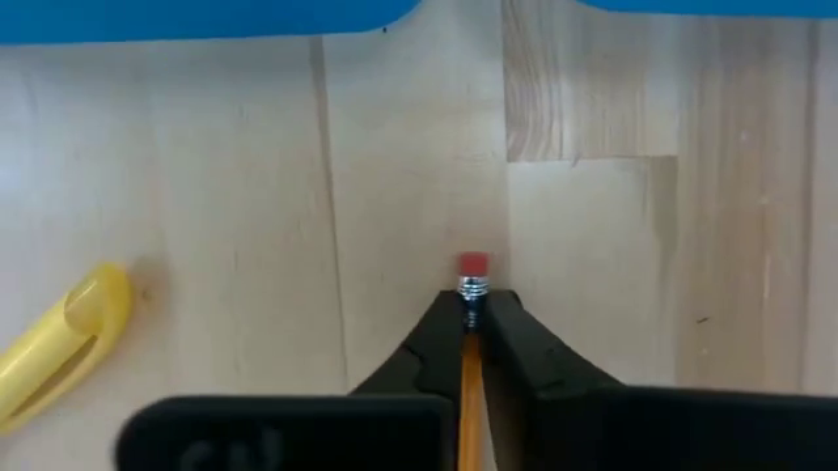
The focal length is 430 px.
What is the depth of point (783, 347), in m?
0.10
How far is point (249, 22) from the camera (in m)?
0.08
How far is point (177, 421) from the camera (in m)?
0.03
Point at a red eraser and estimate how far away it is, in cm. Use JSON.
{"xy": [473, 259], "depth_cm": 9.2}
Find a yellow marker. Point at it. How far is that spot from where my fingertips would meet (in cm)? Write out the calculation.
Where the fingertips would meet: at (464, 310), depth: about 10.9 cm
Yellow marker: at (85, 321), depth: about 8.6 cm
Forward = object depth - fingertip depth = 8.6 - 10.9 = -2.3 cm
Right of the fingertips: about -8.0 cm
Down from the fingertips: about -0.1 cm
Total distance = sqrt(forward^2 + right^2 + down^2) = sqrt((-2.3)^2 + (-8.0)^2 + (-0.1)^2) = 8.3 cm
